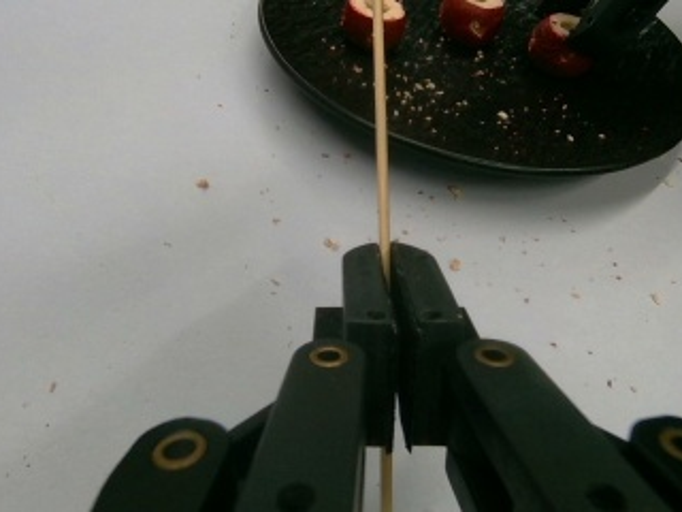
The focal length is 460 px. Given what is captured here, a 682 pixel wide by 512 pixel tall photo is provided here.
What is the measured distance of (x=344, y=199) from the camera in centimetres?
17.6

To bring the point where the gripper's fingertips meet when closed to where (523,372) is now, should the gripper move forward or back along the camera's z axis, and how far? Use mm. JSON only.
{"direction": "back", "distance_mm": 48}

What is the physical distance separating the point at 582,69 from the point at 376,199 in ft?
0.419

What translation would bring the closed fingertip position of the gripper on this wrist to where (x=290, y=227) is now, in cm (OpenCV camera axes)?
(-2.7, -1.8, 5.3)

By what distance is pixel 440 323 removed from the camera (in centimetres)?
7.3

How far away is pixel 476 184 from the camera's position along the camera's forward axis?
18.9 cm

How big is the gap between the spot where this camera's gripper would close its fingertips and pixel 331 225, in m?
0.060

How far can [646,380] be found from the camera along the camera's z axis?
0.473ft

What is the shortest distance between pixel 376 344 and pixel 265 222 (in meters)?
0.099

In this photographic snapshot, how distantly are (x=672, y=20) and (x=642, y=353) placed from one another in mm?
260

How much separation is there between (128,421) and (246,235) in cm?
6.9

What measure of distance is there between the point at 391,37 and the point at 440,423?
0.186 m

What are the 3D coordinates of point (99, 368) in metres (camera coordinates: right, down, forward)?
(-0.069, 0.032, 0.130)

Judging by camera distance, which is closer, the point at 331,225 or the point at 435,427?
the point at 435,427

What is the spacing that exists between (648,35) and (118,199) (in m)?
0.267

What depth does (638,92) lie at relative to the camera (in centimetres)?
21.6

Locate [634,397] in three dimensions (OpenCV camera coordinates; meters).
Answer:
(0.089, 0.043, 0.141)

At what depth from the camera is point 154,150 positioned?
18.2 centimetres

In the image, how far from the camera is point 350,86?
0.192m

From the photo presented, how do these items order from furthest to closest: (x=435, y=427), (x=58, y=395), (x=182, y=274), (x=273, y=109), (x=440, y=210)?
(x=273, y=109) > (x=440, y=210) > (x=182, y=274) > (x=58, y=395) > (x=435, y=427)

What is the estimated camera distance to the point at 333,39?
0.712ft

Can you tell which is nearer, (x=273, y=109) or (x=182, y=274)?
(x=182, y=274)

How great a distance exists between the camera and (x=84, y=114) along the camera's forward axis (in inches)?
7.50

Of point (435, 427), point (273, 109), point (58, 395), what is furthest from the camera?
point (273, 109)

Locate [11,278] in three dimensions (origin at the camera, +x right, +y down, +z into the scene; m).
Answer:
(-0.104, 0.007, 0.144)

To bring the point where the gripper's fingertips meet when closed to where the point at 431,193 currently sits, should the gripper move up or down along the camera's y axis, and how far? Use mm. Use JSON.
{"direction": "up", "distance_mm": 32}

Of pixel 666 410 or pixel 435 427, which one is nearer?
pixel 435 427
